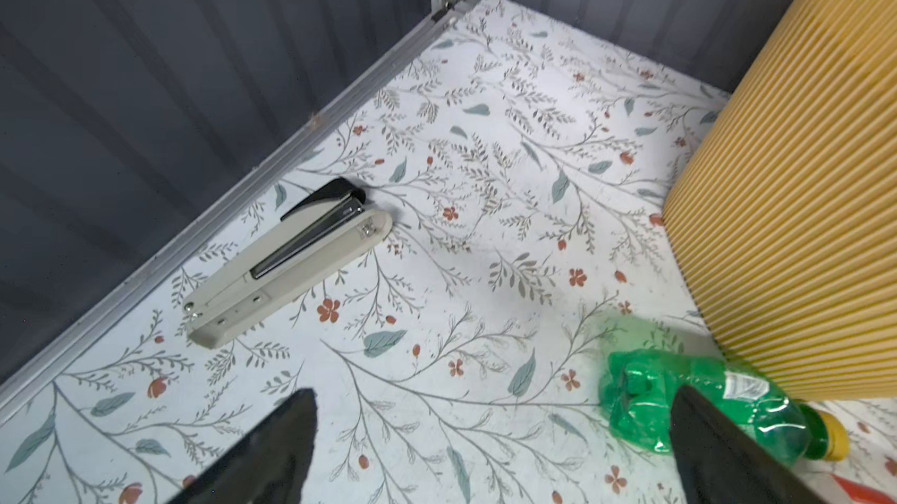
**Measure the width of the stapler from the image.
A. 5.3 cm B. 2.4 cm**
A. 5.3 cm

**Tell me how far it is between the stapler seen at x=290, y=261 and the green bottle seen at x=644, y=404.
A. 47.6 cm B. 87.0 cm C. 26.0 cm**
C. 26.0 cm

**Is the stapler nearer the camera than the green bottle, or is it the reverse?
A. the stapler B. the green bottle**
B. the green bottle

